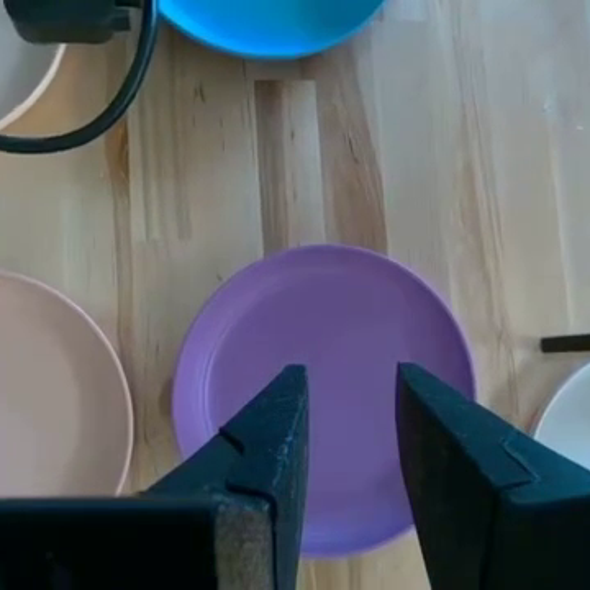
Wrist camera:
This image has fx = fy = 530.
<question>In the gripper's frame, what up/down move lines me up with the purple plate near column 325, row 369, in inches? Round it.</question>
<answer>down 5</answer>
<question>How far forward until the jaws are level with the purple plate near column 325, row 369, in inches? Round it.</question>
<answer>9</answer>
